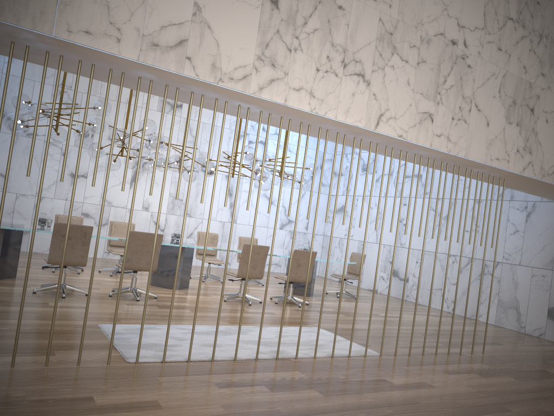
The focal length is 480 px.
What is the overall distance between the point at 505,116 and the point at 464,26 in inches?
51.0

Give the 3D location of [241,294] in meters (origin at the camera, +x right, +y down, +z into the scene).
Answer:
(-0.61, 1.47, 8.13)

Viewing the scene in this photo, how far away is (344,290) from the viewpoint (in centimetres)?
1068

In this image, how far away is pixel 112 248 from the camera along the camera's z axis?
940cm

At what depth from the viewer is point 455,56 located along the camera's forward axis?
18.7 ft

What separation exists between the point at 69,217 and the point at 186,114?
8.87m

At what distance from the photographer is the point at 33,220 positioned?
419 inches

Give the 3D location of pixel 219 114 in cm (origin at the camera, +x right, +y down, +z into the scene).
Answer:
(-152, -249, 1280)

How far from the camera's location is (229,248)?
4578 mm

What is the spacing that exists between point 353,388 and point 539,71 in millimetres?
5041

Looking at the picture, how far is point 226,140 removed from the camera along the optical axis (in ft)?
42.5

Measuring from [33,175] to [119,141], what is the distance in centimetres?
435

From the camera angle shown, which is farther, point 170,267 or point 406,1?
point 170,267

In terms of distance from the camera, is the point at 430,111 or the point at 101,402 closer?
the point at 101,402

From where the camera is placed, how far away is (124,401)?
11.0ft

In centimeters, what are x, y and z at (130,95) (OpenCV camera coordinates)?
(-249, -191, 817)

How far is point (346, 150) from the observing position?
47.1ft

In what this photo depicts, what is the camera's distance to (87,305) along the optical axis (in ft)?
12.9

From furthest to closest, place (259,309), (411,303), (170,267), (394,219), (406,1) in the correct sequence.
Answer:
(394,219) > (411,303) > (170,267) > (259,309) > (406,1)

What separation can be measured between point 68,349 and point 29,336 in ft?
1.75

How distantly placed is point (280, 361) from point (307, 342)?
3.27 ft

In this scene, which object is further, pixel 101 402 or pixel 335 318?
pixel 335 318

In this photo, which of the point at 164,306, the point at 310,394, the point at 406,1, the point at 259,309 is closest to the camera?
the point at 310,394
